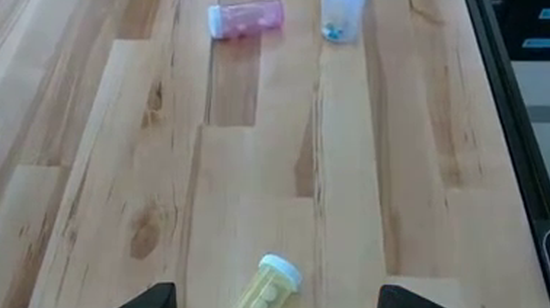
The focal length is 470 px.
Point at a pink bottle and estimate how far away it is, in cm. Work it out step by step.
Position in the image: (245, 18)
Edge pixels: (209, 23), (283, 14)
Size in pixels = √((283 − 209)² + (23 − 14)²) = 75 px
True size ≈ 6.4 cm
Depth = focal length × true size / size in pixels = 470 × 6.4 / 75 = 40.1 cm
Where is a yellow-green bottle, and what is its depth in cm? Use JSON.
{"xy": [256, 307], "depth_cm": 28.3}
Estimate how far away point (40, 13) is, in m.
0.44
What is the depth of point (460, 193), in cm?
31.8
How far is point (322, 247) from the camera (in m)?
0.30
